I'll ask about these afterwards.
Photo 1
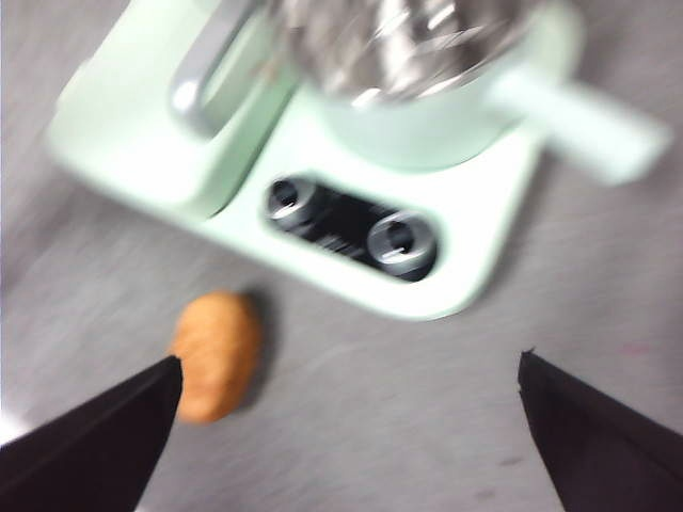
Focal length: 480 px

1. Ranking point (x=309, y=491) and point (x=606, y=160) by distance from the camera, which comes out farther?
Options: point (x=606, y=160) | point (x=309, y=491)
point (x=309, y=491)
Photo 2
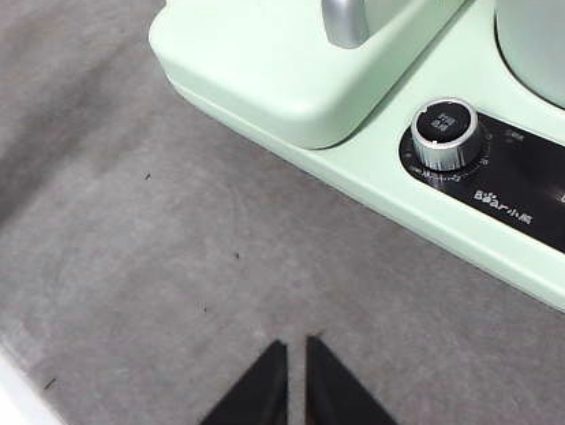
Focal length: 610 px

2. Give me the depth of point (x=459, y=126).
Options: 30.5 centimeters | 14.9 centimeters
30.5 centimeters
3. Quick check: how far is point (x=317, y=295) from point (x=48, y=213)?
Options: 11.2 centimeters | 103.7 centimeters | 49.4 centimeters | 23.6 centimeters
23.6 centimeters
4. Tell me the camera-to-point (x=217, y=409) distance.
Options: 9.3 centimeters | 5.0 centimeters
9.3 centimeters
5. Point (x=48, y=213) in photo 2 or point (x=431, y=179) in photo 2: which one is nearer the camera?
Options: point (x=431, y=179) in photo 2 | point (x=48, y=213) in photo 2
point (x=431, y=179) in photo 2
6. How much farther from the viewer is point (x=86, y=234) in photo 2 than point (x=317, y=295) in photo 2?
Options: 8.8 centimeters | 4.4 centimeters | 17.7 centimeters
8.8 centimeters
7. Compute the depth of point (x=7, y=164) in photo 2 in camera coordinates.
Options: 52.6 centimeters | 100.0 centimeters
52.6 centimeters
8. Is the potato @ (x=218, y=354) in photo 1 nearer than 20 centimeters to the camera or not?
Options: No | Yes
No
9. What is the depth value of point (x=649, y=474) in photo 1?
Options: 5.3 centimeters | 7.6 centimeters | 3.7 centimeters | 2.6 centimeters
7.6 centimeters
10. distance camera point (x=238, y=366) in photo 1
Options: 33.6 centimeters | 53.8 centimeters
33.6 centimeters
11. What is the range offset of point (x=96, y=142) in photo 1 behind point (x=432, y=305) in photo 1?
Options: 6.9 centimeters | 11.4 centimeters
6.9 centimeters
